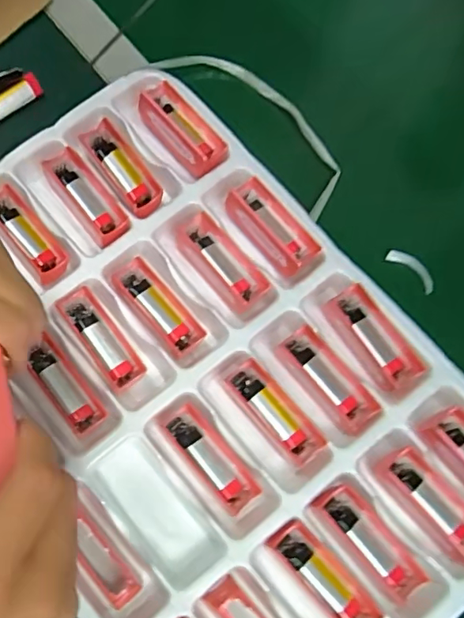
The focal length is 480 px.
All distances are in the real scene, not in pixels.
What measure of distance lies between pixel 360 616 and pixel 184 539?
123mm

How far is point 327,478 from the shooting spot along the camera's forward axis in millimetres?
346

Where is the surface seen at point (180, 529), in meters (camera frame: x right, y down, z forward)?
(-0.038, 0.160, 0.325)

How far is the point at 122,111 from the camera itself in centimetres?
42.2

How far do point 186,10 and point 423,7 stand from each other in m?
0.311

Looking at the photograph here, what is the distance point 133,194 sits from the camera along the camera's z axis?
0.391 meters

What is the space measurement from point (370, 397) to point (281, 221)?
14.8cm

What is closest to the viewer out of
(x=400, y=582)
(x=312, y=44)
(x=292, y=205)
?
(x=400, y=582)

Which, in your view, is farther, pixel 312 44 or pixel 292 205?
pixel 312 44

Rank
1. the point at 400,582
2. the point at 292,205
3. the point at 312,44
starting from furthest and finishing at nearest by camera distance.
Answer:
the point at 312,44 → the point at 292,205 → the point at 400,582

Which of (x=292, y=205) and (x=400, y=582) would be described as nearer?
(x=400, y=582)

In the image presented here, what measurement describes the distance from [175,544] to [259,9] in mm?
724

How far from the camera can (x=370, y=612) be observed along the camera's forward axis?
0.320m

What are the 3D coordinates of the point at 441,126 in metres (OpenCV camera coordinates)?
(0.308, -0.272, 0.956)

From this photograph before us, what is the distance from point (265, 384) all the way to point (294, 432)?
39mm

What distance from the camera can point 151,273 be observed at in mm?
372

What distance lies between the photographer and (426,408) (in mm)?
400

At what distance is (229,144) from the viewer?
423 mm

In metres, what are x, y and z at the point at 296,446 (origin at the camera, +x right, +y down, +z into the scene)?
(0.041, 0.103, 0.357)

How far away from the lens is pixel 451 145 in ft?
3.200

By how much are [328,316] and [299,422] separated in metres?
0.087

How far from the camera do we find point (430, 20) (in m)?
0.824
